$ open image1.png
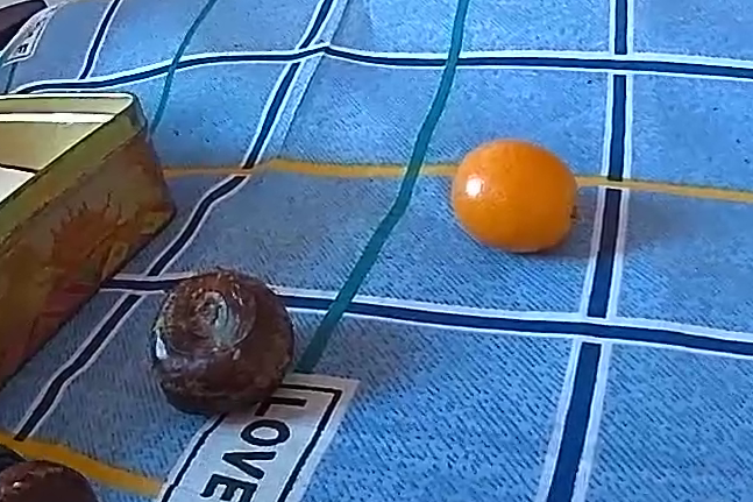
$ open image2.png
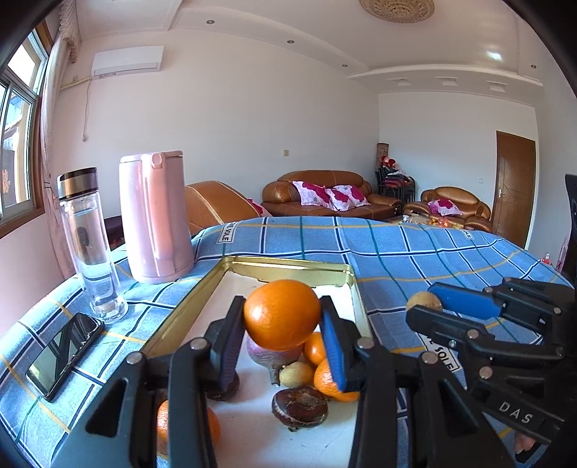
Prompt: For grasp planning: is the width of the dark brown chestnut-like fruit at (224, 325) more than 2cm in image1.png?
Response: yes

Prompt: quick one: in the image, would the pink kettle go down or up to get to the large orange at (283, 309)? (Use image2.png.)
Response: down

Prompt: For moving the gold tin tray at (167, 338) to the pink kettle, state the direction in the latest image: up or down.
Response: up

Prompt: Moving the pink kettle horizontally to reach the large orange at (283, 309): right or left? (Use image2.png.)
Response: right

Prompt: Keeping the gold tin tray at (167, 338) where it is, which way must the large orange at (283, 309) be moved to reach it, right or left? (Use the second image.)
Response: left

